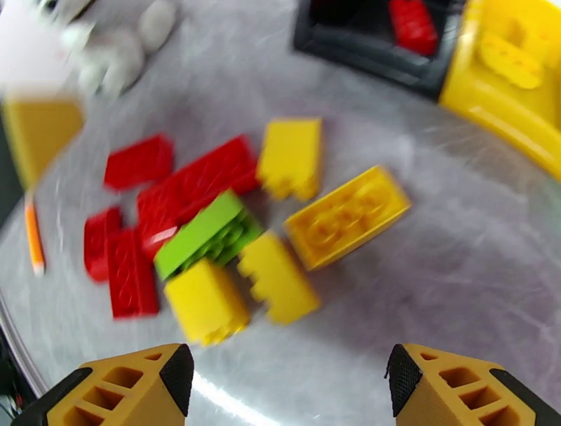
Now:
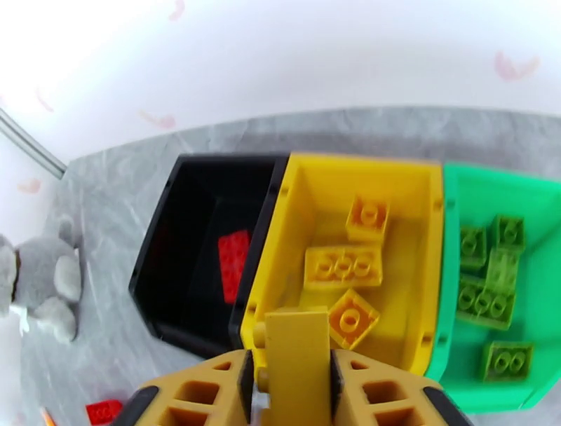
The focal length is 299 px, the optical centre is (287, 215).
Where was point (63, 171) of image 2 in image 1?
out of view
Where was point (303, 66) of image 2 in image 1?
out of view
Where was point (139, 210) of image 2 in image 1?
out of view
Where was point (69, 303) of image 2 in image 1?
[144, 48]
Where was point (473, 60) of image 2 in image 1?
out of view
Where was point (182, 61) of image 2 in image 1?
out of view
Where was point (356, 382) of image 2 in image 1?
on the gripper
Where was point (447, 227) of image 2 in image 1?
out of view
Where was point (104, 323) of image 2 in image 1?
[191, 63]
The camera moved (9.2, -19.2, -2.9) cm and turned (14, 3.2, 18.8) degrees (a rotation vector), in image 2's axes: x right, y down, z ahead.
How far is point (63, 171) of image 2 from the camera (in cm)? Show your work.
Match in image 1: out of view, so can't triangulate
Estimated depth ≈ 56.1 cm
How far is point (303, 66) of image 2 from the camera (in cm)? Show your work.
Match in image 1: out of view, so can't triangulate
Estimated depth ≈ 29.8 cm
